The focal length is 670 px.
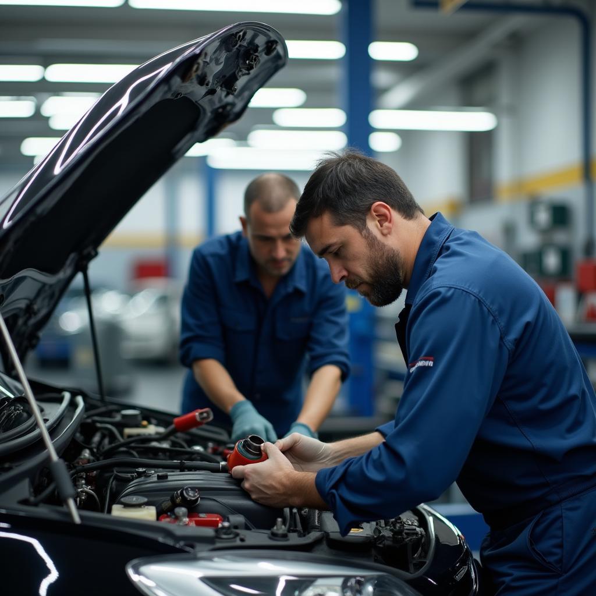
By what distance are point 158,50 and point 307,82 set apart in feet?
9.86

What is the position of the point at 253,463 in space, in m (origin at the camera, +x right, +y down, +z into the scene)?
(-0.10, 0.36, 1.45)

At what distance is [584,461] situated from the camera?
48.9 inches

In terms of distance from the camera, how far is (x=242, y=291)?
2350mm

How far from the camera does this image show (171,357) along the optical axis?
1036 cm

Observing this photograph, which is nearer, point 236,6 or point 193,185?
point 236,6

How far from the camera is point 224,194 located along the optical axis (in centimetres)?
1783

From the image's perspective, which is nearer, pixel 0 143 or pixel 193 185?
pixel 0 143

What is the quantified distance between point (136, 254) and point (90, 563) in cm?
1785

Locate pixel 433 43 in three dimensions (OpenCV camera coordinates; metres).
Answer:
(1.84, -3.44, 9.04)

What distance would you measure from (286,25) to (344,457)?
24.6 feet

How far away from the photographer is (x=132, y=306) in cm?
1111

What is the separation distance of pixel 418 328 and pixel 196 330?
1.24m

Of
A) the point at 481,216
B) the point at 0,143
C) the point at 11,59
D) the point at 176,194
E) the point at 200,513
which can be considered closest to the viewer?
the point at 200,513

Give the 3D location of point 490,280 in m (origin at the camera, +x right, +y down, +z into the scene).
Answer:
(0.35, -0.03, 1.20)

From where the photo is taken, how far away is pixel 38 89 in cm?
882

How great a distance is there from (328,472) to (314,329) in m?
1.14

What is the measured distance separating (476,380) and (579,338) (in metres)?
3.49

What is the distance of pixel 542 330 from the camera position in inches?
49.0

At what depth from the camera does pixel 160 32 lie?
8148 millimetres

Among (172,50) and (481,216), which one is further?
(481,216)

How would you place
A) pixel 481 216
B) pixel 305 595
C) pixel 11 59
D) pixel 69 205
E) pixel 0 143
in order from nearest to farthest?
pixel 305 595 < pixel 69 205 < pixel 11 59 < pixel 481 216 < pixel 0 143

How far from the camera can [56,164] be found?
1.39 metres
